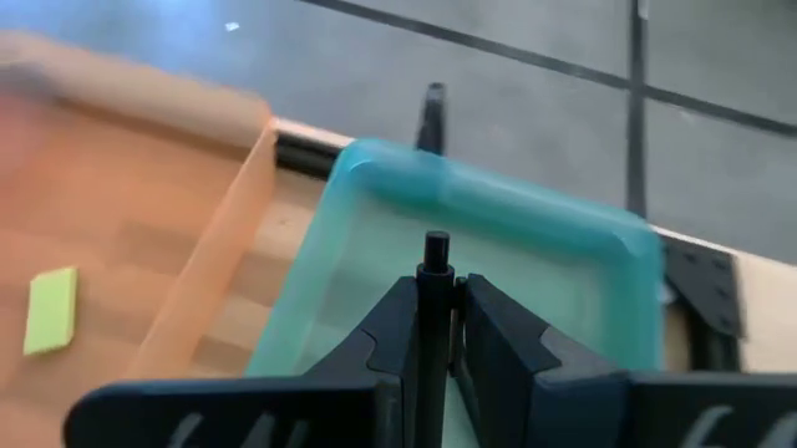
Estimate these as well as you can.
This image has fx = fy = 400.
**Question:** If the robot shifts sideways to the camera's right, does it go toward or away from the green eraser?
**Answer:** away from

**Question:** If the camera were level and pointing due south, would the green eraser be toward the west or east?
**Answer:** east

**Question:** If the mint-green bin located at (563, 249) were dragged vertically to the bottom of the photo, would the bottom-right quarter contain it?
**Answer:** yes

